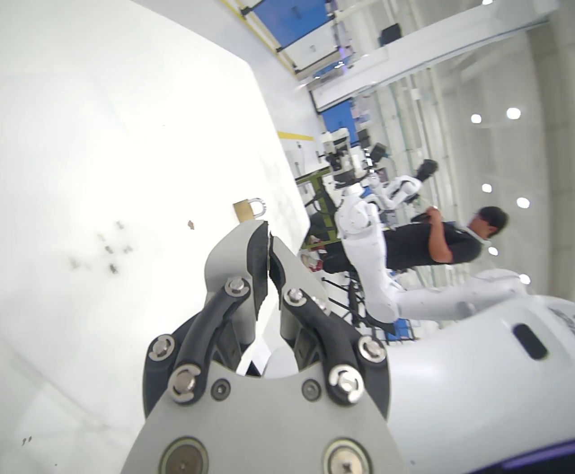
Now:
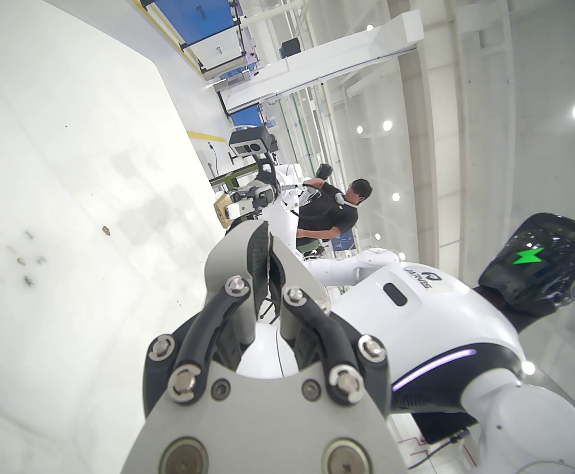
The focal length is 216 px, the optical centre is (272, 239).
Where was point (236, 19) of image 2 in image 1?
[331, 14]
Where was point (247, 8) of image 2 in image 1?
[343, 2]
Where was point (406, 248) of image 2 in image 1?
[532, 270]
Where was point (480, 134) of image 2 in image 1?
out of view
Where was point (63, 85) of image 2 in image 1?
[162, 86]
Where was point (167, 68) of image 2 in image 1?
[262, 73]
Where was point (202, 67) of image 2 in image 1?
[295, 68]
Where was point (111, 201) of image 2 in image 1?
[198, 196]
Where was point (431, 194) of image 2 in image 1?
[573, 203]
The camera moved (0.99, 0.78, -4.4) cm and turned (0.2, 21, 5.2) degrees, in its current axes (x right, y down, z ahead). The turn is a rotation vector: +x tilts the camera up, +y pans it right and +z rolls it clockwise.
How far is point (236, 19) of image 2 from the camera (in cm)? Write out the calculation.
Same point in image 1: (331, 14)
Lens distortion: too large to triangulate
Estimated depth ≈ 342.6 cm
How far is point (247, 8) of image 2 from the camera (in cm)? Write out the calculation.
Same point in image 1: (343, 2)
Lens distortion: too large to triangulate
Estimated depth ≈ 391.3 cm
